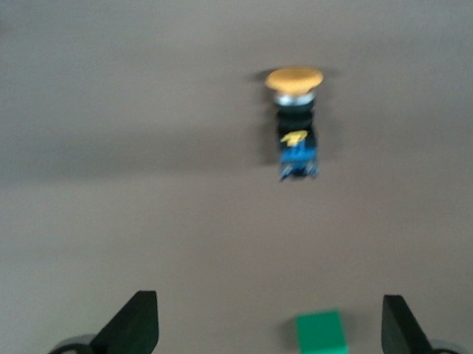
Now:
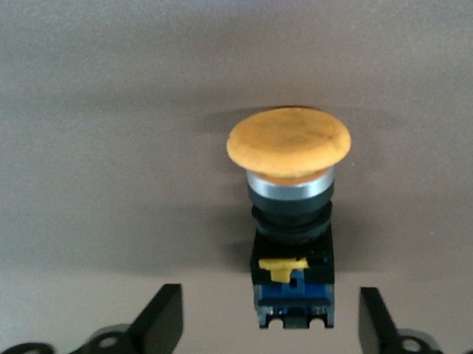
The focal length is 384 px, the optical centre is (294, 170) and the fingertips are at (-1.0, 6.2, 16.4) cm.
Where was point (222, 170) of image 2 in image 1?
[257, 102]
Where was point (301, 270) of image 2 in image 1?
[303, 138]
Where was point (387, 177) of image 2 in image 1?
[336, 102]
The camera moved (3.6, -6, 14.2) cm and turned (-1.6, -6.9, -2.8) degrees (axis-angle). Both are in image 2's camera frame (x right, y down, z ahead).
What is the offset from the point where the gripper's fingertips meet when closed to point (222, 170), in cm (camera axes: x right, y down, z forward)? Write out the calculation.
In image 1: (257, 102)
Lens distortion: small
With the camera's turn undone = (257, 102) rotated by (1.6, 6.9, 2.8) degrees = (307, 91)
Disparity in x = 307 - 222 = 85 px
Pixels from centre = 307 - 294 = 13 px
Depth = (focal length · move right - pixels from centre · move ahead) / disparity = (384 · 3.6 - 13 · 14.2) / 85 = (1382.4 - 184.6) / 85 = 1197.8 / 85 = 14.1 cm
Right of the camera = (x - centre x) · depth / focal length = (222 - 294) · 14.1 / 384 = -2.6 cm
Down from the camera = (y - centre y) · depth / focal length = (170 - 170) · 14.1 / 384 = 0.0 cm
From the fingertips = (right, down, depth) - fingertips = (-2.6, 0.0, 14.1) - (-1.0, 6.2, 16.4) = (-1.6, -6.2, -2.3) cm
Is that point where the fingertips would close? no
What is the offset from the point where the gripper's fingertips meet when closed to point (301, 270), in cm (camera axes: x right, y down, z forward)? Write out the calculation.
In image 1: (303, 138)
Lens distortion: small
With the camera's turn undone = (303, 138) rotated by (1.6, 6.9, 2.8) degrees = (352, 128)
Disparity in y = 128 - 270 = -142 px
Pixels from centre = 128 - 170 = -42 px
Depth = (focal length · move down - pixels from centre · move ahead) / disparity = (384 · (-6) - (-42) · 14.2) / (-142) = (-2304 - (-596.4)) / (-142) = -1707.6 / (-142) = 12.0 cm
Right of the camera = (x - centre x) · depth / focal length = (301 - 294) · 12.0 / 384 = 0.2 cm
Down from the camera = (y - centre y) · depth / focal length = (270 - 170) · 12.0 / 384 = 3.1 cm
From the fingertips = (right, down, depth) - fingertips = (0.2, 3.1, 12.0) - (-1.0, 6.2, 16.4) = (1.2, -3.1, -4.4) cm
Is that point where the fingertips would close? no
